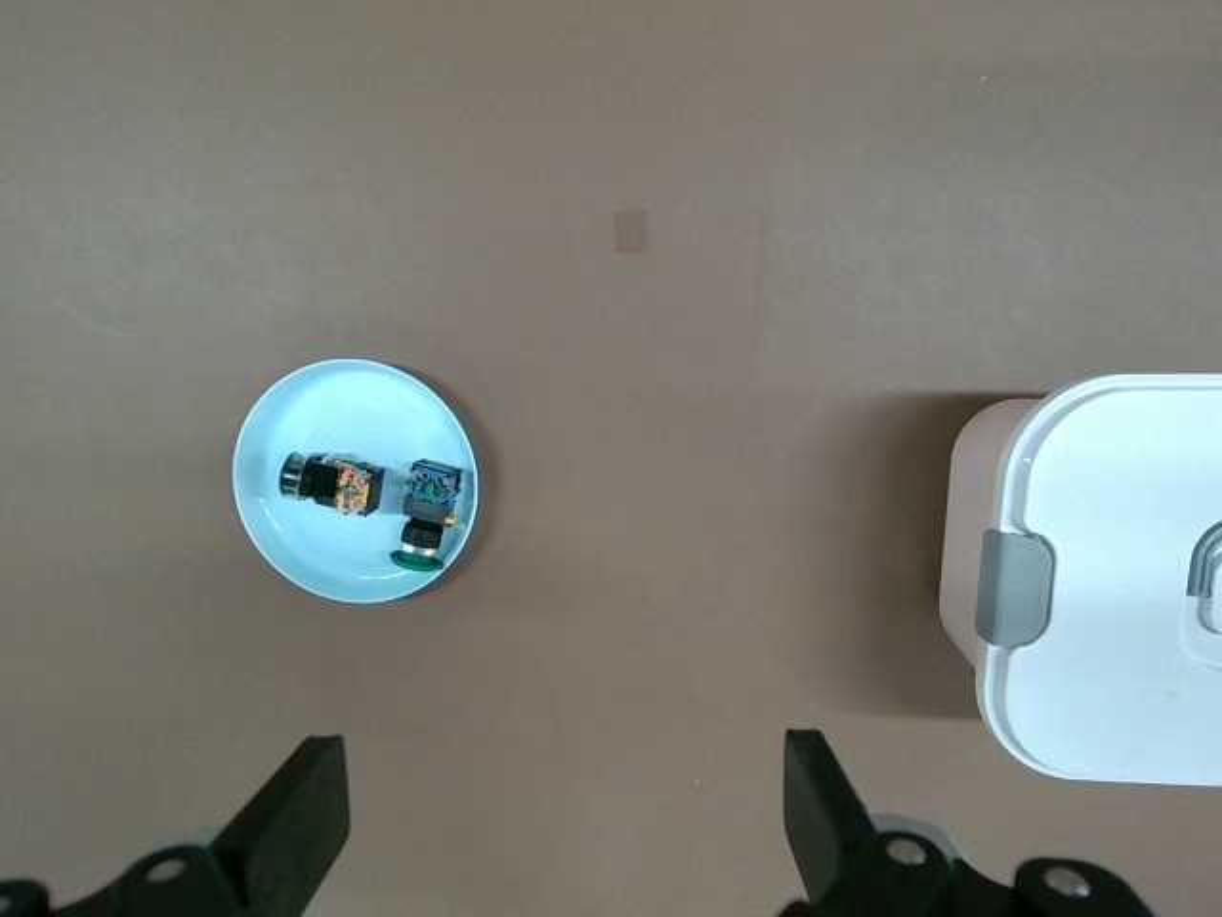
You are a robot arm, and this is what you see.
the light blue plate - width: 18.5 cm
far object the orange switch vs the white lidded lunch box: The orange switch
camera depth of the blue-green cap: 53.8 cm
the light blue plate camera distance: 55.6 cm
